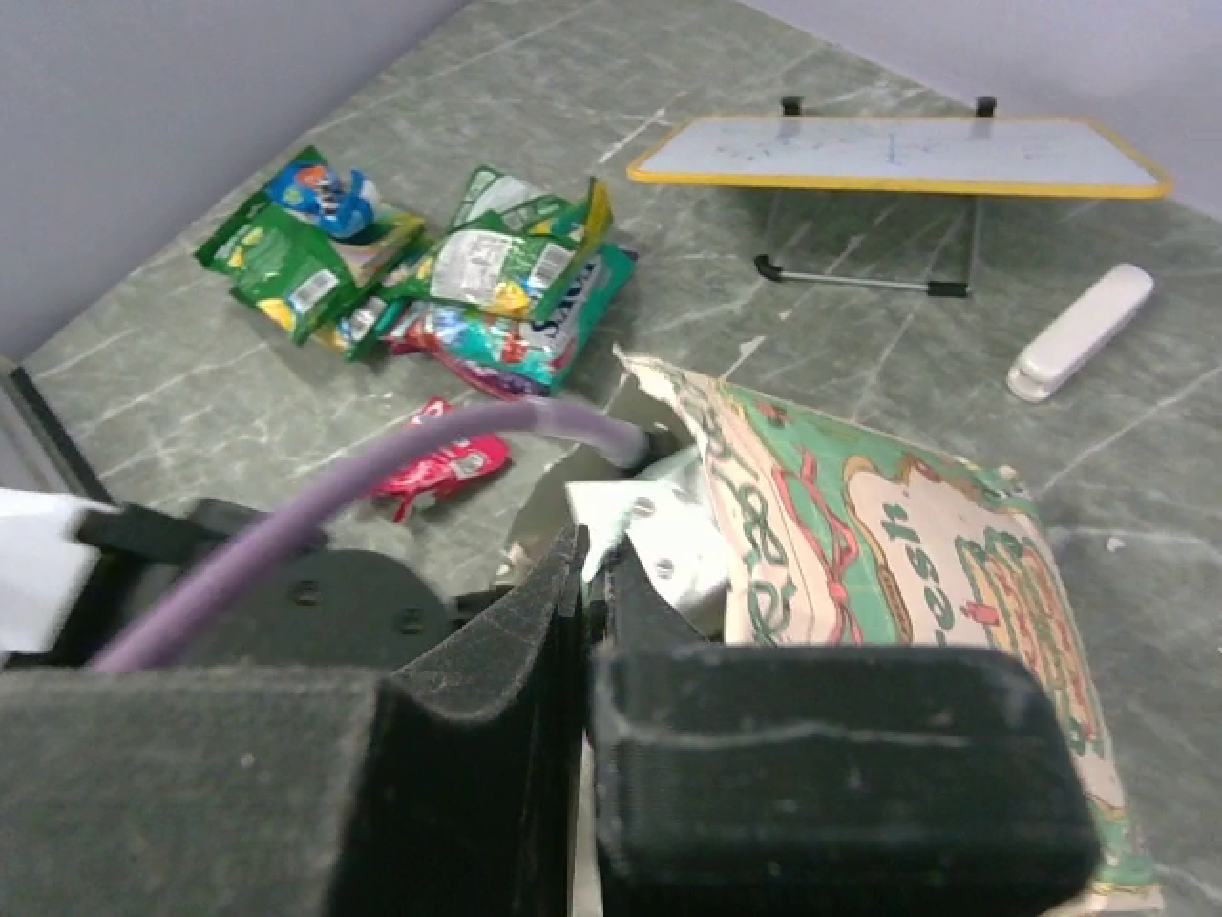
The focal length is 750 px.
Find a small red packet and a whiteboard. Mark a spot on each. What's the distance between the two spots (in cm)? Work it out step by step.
Small red packet: pixel (455, 467), depth: about 53.5 cm
Whiteboard: pixel (850, 153), depth: about 47.8 cm
Gap in the image plane: about 33.3 cm
Depth gap = 53.5 - 47.8 = 5.7 cm
Straight-line distance = sqrt(gap in the image plane^2 + depth gap^2) = sqrt(33.3^2 + 5.7^2) = 33.8 cm
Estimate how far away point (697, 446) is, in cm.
21.4
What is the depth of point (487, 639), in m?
0.090
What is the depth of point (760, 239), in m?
0.585
